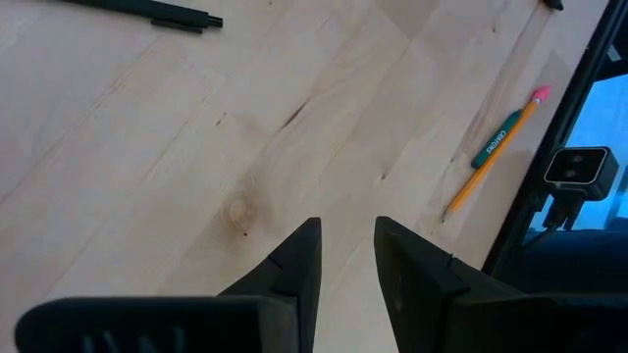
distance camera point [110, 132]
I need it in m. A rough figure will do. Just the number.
0.19

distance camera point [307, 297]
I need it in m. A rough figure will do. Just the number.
0.07

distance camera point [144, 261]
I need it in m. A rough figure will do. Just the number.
0.19

